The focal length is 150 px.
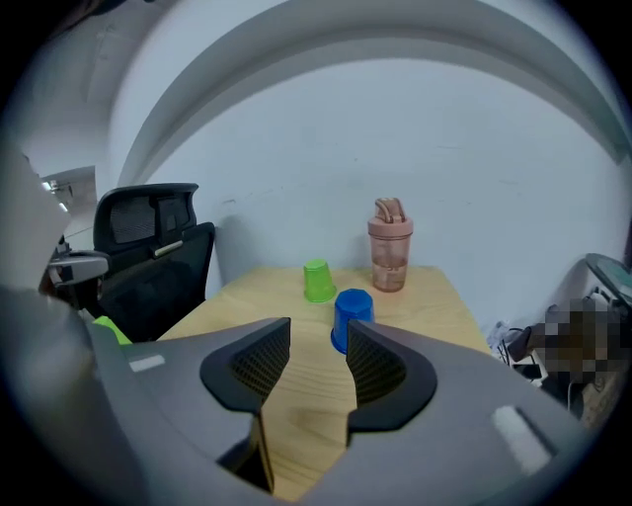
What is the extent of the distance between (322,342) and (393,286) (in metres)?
0.179

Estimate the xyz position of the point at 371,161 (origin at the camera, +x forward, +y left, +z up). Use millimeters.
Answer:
(331, -138, 219)

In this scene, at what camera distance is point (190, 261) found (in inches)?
18.86

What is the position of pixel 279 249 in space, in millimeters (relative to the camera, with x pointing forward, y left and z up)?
(497, 125, -3)

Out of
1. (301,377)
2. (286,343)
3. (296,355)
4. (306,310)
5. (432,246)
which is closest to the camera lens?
(286,343)

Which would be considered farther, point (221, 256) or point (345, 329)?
point (221, 256)

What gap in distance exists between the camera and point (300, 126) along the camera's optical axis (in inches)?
13.50

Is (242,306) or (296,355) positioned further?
(242,306)

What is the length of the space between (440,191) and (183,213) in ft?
2.435

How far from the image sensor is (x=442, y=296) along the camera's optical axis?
0.770 feet

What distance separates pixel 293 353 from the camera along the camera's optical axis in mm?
197

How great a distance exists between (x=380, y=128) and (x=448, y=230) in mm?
321

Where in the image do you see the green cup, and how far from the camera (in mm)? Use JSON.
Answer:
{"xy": [318, 281], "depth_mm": 291}

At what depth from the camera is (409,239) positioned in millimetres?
248

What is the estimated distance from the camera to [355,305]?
0.175 m

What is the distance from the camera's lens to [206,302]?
343 mm

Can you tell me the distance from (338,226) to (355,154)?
0.198 meters

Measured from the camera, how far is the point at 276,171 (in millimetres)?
408
